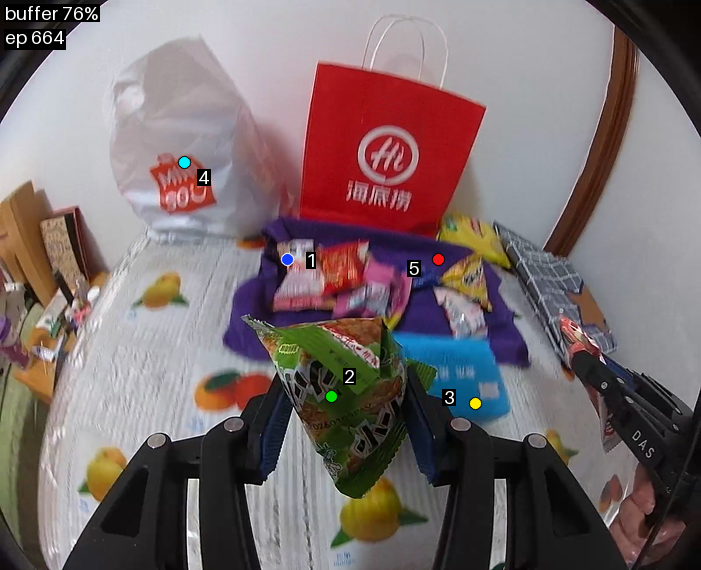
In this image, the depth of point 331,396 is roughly 0.084 meters.
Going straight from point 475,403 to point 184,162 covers 0.414 meters.
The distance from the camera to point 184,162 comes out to 0.258 meters.
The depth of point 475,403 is 0.204 meters.
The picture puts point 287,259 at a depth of 0.296 meters.
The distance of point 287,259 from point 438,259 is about 0.255 meters.
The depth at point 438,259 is 0.425 meters.
